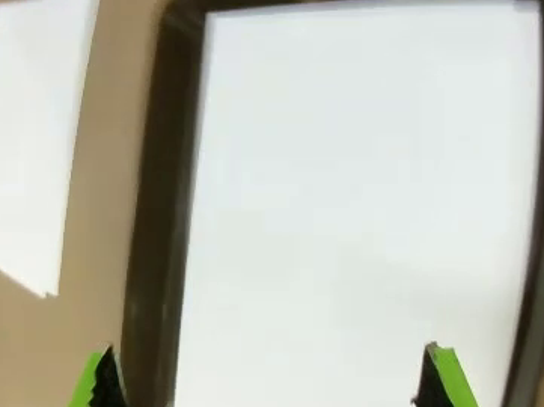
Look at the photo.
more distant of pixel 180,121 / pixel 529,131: pixel 180,121
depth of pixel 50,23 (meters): 0.50
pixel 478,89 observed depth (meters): 0.28
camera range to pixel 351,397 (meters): 0.31
